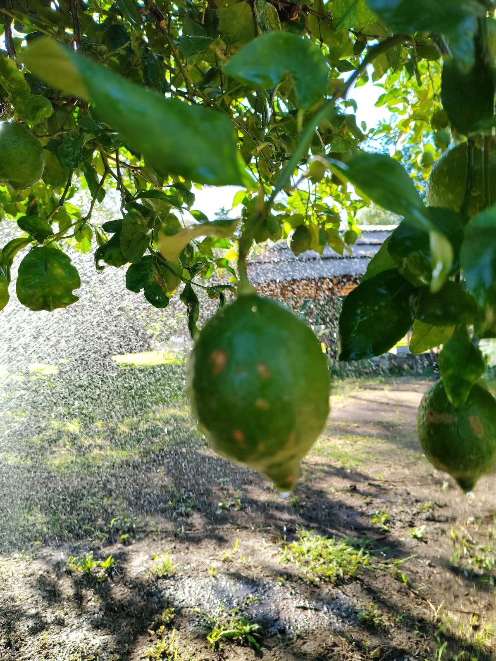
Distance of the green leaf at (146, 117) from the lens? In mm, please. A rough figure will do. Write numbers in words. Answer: Two hundred ninety-five millimetres.
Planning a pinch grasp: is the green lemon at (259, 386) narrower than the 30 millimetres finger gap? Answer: No.
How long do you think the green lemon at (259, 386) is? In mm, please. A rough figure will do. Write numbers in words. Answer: Ninety-two millimetres.
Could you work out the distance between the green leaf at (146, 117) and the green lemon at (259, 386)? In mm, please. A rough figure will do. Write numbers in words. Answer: One hundred thirty millimetres.
